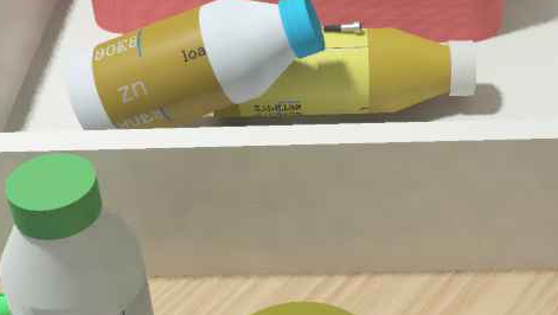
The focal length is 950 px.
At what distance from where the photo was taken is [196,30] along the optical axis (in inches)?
17.74

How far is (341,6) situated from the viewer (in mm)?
576

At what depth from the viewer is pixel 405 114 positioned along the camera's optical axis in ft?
1.725

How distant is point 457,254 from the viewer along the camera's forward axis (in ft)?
1.402

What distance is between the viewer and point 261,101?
0.506m

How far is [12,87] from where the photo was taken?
551 mm

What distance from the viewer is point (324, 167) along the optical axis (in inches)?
15.67

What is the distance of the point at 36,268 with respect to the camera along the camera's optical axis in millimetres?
316

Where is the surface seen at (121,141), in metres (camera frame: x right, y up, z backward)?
(-0.066, 0.007, -0.398)

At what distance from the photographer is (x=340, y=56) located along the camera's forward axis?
498mm
